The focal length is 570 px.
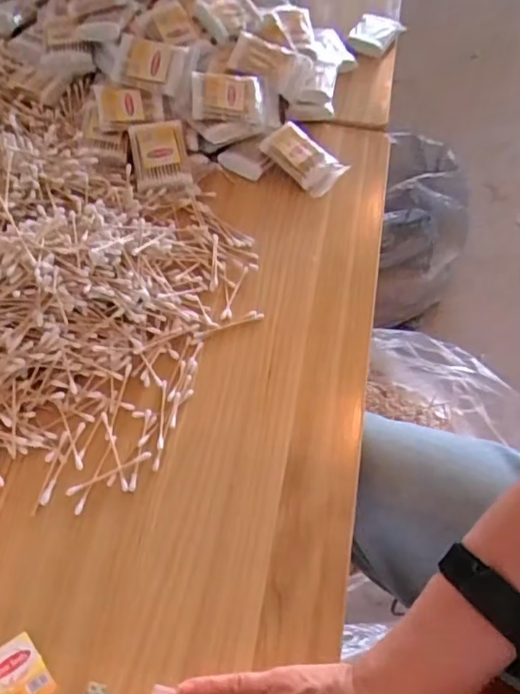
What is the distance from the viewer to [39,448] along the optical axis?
461 millimetres

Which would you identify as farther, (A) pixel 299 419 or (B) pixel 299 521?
(A) pixel 299 419

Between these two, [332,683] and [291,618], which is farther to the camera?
[291,618]

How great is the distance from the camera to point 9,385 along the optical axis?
476 millimetres

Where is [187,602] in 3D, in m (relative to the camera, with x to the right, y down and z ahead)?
(-0.054, 0.192, 0.408)

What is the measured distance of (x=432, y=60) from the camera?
61.58 inches

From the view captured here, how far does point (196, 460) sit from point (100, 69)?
0.518m

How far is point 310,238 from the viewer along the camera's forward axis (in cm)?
63.7

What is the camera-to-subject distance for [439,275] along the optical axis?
122.0 cm

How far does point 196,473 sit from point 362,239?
0.351 metres

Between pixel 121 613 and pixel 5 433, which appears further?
pixel 5 433

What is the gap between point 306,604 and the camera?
409 mm

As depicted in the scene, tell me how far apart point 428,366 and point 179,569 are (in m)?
0.683

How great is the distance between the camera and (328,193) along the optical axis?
68.2 centimetres

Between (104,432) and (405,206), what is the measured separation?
869 millimetres

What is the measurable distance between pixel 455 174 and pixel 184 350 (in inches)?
37.47

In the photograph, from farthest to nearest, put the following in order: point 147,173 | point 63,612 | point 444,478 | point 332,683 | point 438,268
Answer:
point 438,268
point 147,173
point 444,478
point 63,612
point 332,683

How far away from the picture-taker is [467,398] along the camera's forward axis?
3.030 ft

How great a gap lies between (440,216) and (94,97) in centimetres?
74.7

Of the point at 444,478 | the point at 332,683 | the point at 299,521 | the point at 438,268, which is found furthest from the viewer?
the point at 438,268

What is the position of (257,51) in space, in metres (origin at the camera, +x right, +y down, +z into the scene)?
(-0.006, -0.348, 0.717)

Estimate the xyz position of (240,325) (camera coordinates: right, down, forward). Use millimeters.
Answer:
(-20, -20, 564)

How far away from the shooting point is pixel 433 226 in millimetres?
1181
